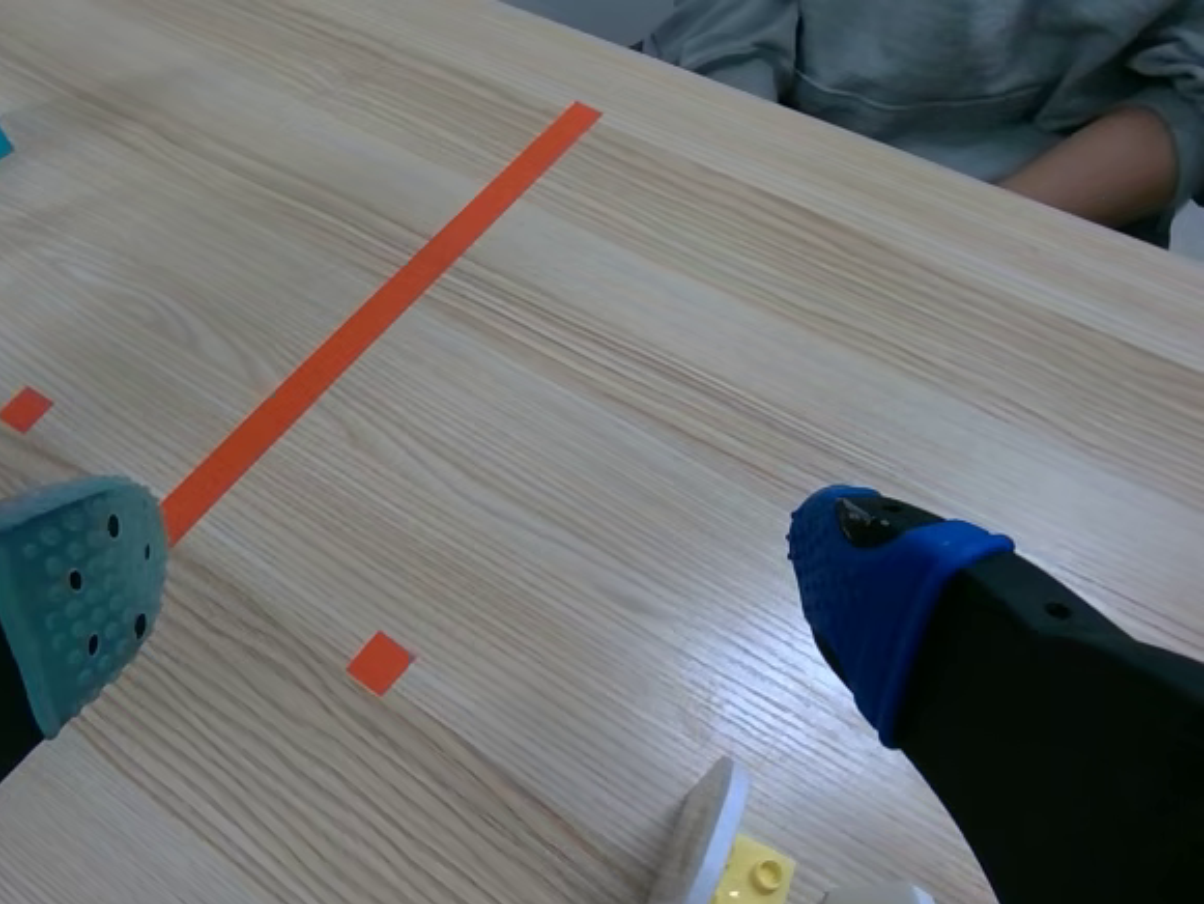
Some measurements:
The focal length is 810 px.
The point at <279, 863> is 0.000 m above the work surface.
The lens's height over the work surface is 0.306 m.
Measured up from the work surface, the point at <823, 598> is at 0.204 m.
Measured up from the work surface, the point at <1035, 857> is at 0.221 m.
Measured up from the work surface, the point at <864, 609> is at 0.212 m.
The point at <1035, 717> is 0.229 m above the work surface.
